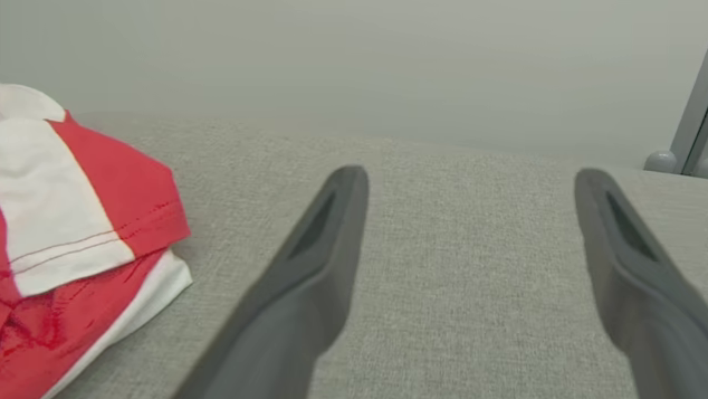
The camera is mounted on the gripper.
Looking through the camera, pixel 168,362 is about 10.0 inches away.
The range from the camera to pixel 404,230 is 12.7 inches.
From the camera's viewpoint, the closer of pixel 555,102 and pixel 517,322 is pixel 517,322.
